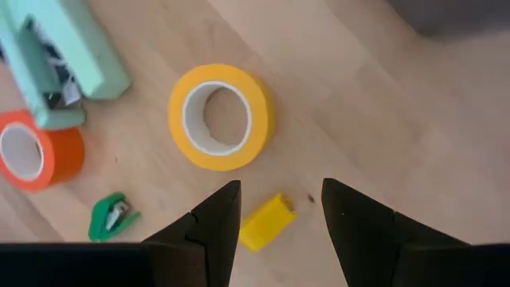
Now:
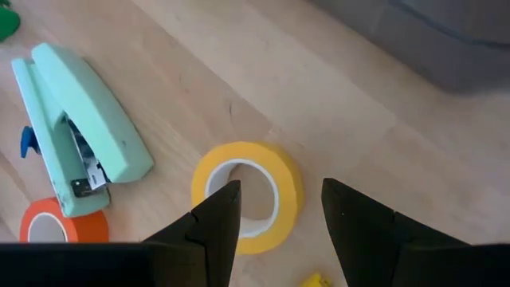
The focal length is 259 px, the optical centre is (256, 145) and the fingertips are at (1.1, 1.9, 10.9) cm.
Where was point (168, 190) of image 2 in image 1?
[145, 111]
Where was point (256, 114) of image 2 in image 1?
[238, 39]
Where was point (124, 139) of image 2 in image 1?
[99, 53]
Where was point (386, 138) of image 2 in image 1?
[357, 74]
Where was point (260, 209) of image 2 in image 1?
[234, 132]
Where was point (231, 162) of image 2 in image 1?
[209, 83]
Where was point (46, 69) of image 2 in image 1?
out of view
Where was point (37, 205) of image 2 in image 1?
[8, 115]
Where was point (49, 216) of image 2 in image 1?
[22, 128]
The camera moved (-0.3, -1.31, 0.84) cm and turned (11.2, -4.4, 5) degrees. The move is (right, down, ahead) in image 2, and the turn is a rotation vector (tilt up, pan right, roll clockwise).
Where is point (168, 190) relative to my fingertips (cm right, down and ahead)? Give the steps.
In image 1: (145, 111)
Lens distortion: small
With the camera's turn undone = (145, 111) rotated by (-11.2, 4.4, -5) degrees = (168, 171)
Parallax in y = 171 − 190 = -19 px
Pixels from centre = 171 − 145 = 26 px
Depth = (focal length × move down − pixels from centre × move ahead) / parallax = (259 × (-1.31) − 26 × 0.84) / (-19) = (-339.29 − 21.84) / (-19) = -361.13 / (-19) = 19.0 cm
Right of the camera = (x − centre x) × depth / focal length = (168 − 256) × 19.0 / 259 = -6.5 cm
Down from the camera = (y − centre y) × depth / focal length = (190 − 145) × 19.0 / 259 = 3.3 cm
Offset = (right, down, depth) − fingertips = (-6.5, 3.3, 19.0) − (1.1, 1.9, 10.9) = (-7.6, 1.4, 8.1) cm
Is that point where the fingertips would close? no
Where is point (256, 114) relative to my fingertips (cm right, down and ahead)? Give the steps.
In image 1: (238, 39)
Lens distortion: small
With the camera's turn undone = (238, 39) rotated by (-11.2, 4.4, -5) degrees = (252, 96)
Parallax in y = 96 − 114 = -18 px
Pixels from centre = 96 − 145 = -49 px
Depth = (focal length × move down − pixels from centre × move ahead) / parallax = (259 × (-1.31) − (-49) × 0.84) / (-18) = (-339.29 − (-41.16)) / (-18) = -298.13 / (-18) = 16.6 cm
Right of the camera = (x − centre x) × depth / focal length = (256 − 256) × 16.6 / 259 = 0.0 cm
Down from the camera = (y − centre y) × depth / focal length = (114 − 145) × 16.6 / 259 = -2.0 cm
Offset = (right, down, depth) − fingertips = (0.0, -2.0, 16.6) − (1.1, 1.9, 10.9) = (-1.1, -3.9, 5.7) cm
Is that point where the fingertips would close? no
